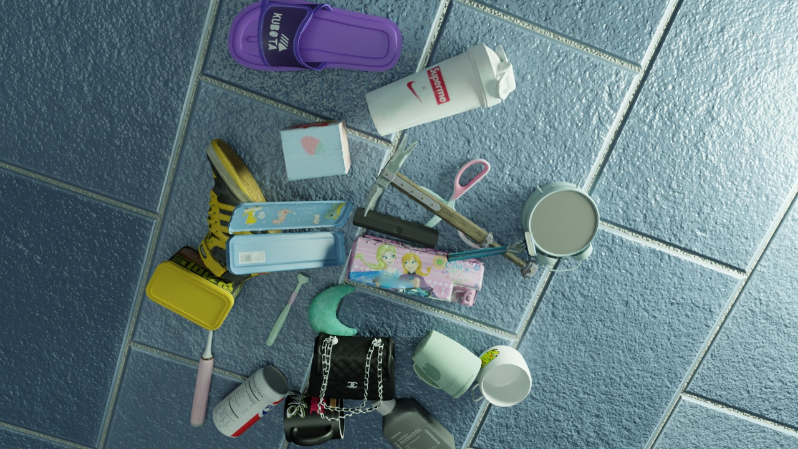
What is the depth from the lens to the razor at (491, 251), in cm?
94.0
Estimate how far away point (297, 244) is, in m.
0.891
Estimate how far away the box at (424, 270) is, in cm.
97.0
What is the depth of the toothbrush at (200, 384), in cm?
104.5
